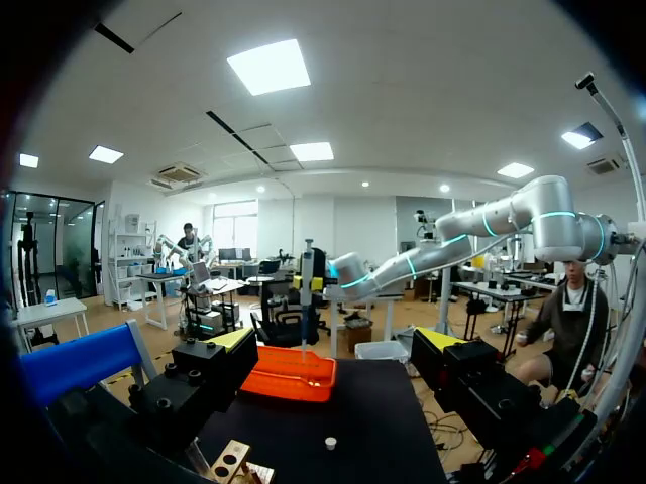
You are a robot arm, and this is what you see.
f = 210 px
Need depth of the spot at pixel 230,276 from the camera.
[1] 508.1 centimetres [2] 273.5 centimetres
[1]

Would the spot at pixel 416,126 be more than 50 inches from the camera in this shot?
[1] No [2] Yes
[2]

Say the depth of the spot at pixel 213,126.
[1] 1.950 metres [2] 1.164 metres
[1]

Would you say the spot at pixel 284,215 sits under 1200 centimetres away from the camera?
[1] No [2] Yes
[2]

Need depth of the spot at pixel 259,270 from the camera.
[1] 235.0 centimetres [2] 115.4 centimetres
[1]

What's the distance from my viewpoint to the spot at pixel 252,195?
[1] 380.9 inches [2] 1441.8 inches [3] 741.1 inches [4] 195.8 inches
[4]

